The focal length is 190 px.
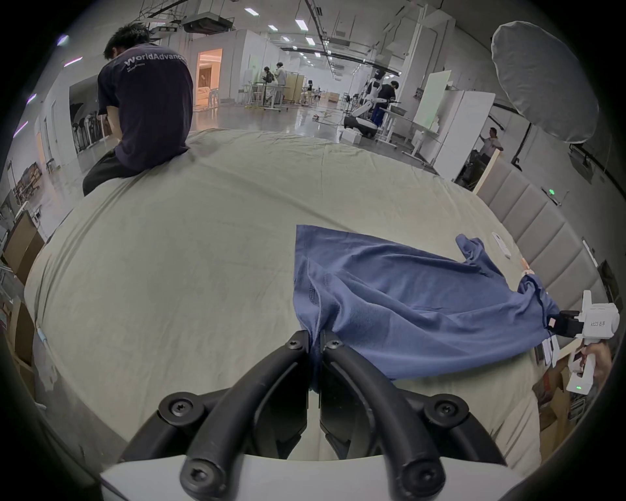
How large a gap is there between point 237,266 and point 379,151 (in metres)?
3.310

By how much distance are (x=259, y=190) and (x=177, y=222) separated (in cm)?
19.9

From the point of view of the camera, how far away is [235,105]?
431.7 cm

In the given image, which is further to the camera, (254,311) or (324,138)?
(324,138)

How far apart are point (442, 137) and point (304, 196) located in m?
3.748

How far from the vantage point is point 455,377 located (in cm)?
19.1

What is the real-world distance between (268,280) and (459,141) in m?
3.432

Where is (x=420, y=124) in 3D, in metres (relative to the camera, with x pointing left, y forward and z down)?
(-2.208, 2.833, -2.617)

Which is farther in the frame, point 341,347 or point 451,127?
point 451,127

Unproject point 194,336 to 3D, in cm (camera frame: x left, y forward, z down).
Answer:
(14.7, 18.5, 10.5)

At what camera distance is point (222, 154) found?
53.8cm

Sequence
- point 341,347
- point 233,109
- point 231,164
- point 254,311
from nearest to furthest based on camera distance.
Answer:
point 341,347 < point 254,311 < point 231,164 < point 233,109

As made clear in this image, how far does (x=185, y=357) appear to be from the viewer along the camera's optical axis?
0.537 ft

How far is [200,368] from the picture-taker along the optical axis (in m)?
0.162

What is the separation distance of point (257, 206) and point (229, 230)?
0.294 feet

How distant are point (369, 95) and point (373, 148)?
4.177 ft

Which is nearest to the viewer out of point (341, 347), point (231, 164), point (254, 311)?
point (341, 347)

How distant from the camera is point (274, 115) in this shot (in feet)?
11.847

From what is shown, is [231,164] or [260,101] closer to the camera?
[231,164]

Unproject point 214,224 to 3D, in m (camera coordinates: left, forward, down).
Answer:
(0.187, 0.317, -0.051)

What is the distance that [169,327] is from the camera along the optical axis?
0.593 ft

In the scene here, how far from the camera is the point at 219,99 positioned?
14.172 feet

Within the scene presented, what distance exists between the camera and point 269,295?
24.8cm
